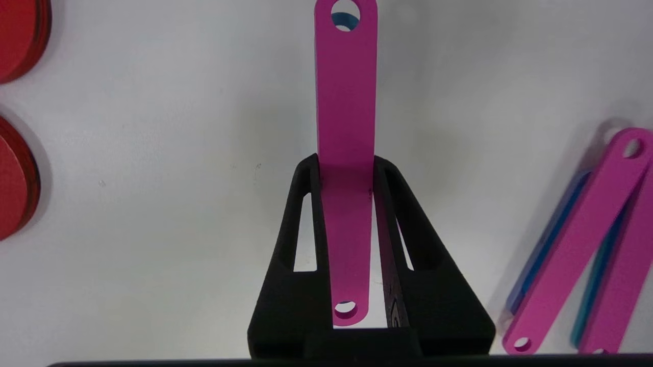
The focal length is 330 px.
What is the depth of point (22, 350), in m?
0.177
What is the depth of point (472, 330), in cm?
6.6
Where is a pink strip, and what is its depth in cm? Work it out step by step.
Location: (346, 101)
Opposite edges: (319, 163), (373, 163)
Size in pixels = 373 - 319 = 54 px
Real size: about 2.0 cm
Distance from the camera = focal length * real size / size in pixels = 330 * 2.0 / 54 = 12.2 cm
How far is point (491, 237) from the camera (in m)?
0.171
